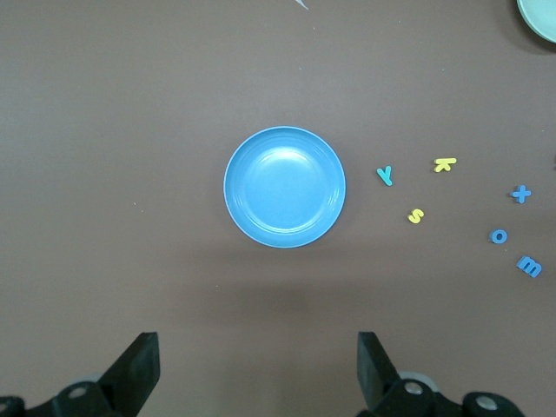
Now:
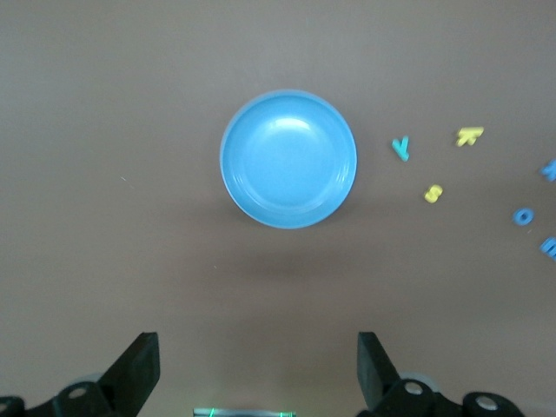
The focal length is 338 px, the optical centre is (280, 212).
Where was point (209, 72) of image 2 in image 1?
[215, 111]
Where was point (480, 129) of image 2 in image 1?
[453, 160]
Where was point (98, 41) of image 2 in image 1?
[120, 85]
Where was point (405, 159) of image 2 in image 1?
[389, 185]
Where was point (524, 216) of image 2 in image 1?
[499, 236]
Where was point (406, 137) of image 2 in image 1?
[389, 166]
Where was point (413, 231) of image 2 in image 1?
[399, 251]
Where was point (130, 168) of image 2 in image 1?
[142, 195]
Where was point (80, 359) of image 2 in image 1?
[85, 378]
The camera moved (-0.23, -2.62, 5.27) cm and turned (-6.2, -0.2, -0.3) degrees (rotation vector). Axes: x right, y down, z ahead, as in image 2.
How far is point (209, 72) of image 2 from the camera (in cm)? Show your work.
In image 1: (215, 111)
Lens distortion: small
Corrected for the turn = (215, 111) rotated by (6.2, 0.2, 0.3) degrees = (214, 69)
Parallax in x = 214 − 209 = 5 px, too small to triangulate
Depth ≈ 48.4 cm
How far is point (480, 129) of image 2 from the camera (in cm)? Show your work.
In image 1: (453, 160)
Lens distortion: small
Corrected for the turn = (453, 160) rotated by (6.2, 0.2, 0.3) degrees = (459, 123)
Parallax in x = 459 − 480 = -21 px
Pixels from centre = 459 − 280 = 179 px
Depth = (focal length × move right − pixels from centre × move ahead) / parallax = (338 × (-0.23) − 179 × 5.27) / (-21) = (-77.74 − 943.33) / (-21) = -1021.07 / (-21) = 48.6 cm
